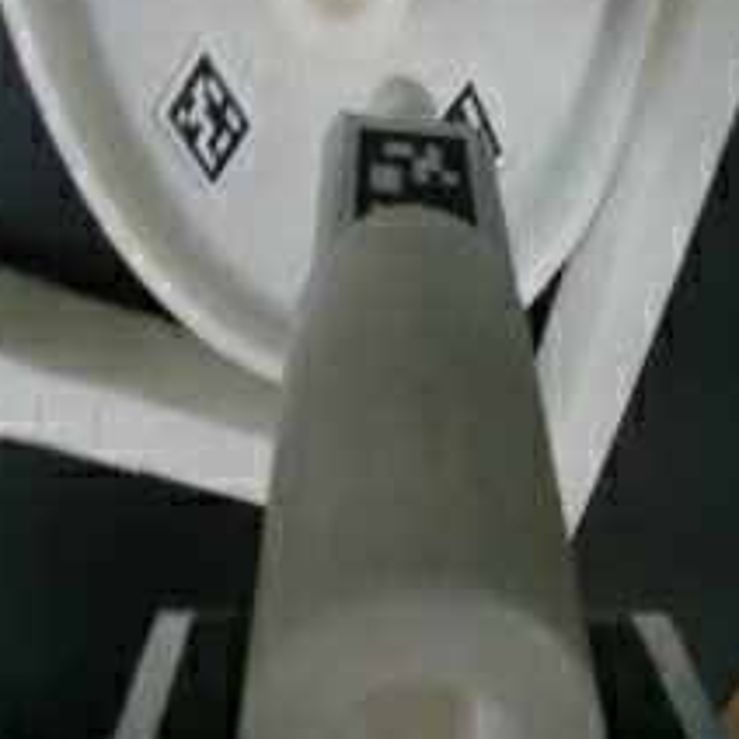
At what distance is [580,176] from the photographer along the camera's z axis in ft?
0.63

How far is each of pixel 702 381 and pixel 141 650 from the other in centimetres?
27.3

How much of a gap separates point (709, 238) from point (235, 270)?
0.601 feet

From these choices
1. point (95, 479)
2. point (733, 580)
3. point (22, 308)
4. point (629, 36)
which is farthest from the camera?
point (733, 580)

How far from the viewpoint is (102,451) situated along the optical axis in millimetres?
198

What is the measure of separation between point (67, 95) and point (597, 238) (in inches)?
7.13

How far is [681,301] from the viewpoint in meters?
0.22

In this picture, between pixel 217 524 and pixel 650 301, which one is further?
pixel 217 524

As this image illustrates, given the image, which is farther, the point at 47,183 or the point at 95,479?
the point at 95,479

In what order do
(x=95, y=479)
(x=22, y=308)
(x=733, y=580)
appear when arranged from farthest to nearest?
(x=733, y=580), (x=95, y=479), (x=22, y=308)

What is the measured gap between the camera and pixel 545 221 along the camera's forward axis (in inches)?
7.83

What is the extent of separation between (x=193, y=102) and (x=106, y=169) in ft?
0.11

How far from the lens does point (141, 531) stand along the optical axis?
253 millimetres

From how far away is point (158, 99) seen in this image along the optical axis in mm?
184

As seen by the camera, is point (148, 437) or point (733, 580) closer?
point (148, 437)

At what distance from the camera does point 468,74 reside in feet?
0.62

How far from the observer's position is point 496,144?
0.20m

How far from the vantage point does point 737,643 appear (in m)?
0.30

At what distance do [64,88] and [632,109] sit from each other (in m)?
0.18

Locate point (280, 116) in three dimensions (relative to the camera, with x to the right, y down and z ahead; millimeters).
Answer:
(-31, -49, 190)

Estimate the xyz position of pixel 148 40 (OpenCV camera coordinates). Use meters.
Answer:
(-0.071, -0.060, 0.178)

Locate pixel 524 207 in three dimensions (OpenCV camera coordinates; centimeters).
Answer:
(5.7, -3.4, 20.2)

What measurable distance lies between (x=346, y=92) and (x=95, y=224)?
9.6cm
